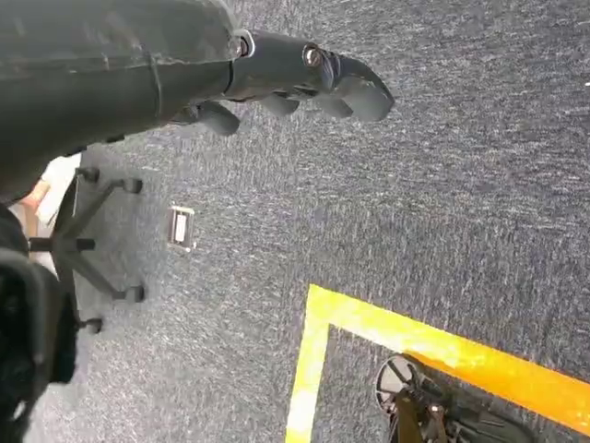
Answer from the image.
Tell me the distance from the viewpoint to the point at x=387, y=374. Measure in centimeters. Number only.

52.9

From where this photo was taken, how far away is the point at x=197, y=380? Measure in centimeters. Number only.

80.6

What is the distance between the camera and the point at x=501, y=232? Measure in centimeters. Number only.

45.4

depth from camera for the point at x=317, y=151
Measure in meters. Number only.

0.618

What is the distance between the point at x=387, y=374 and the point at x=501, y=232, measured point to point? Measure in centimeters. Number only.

23.6

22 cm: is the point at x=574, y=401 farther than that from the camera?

Yes

